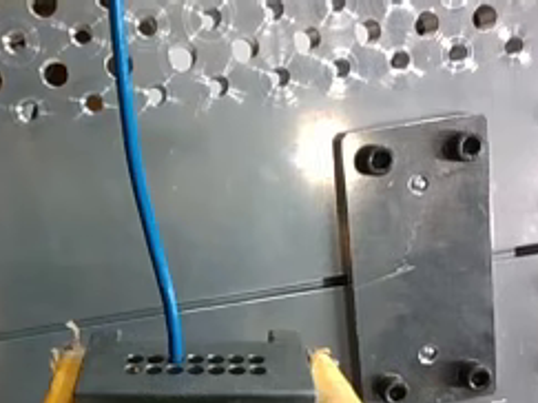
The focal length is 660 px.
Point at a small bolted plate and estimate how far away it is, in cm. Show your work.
Position in the image: (415, 209)
Edge pixels: (409, 123), (437, 400)
Apparent span = √((437 - 409)² + (400 - 123)²) = 278 px
Actual span ≈ 9.8 cm
Depth = focal length × actual span / apparent span = 660 × 9.8 / 278 = 23.3 cm
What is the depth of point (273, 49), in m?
0.212
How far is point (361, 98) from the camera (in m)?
0.219
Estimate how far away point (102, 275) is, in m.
0.221
